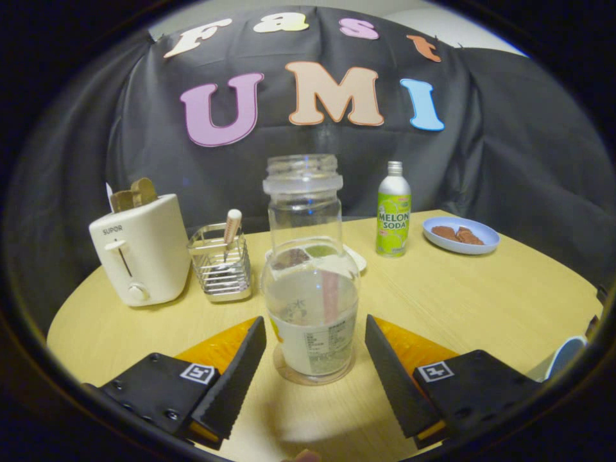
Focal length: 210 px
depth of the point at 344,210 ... 28.1 inches.
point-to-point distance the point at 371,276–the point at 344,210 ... 17.3 inches.
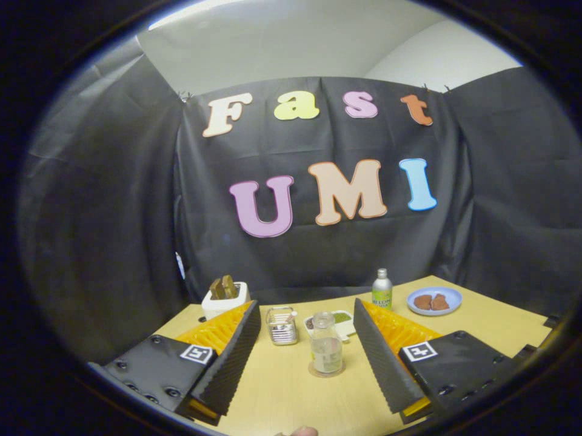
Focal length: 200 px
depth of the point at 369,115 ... 35.7 inches.
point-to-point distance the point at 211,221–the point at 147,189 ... 14.0 inches.
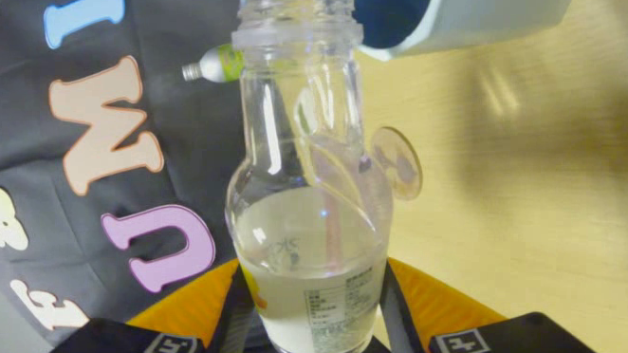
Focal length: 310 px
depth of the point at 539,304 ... 7.7 inches.
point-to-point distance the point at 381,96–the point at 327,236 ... 9.6 inches.
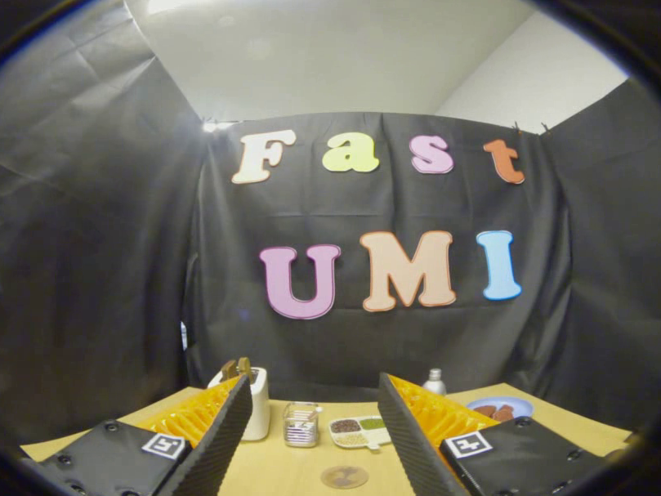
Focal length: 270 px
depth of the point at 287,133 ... 46.2 inches.
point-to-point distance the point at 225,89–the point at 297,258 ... 66.0 inches.
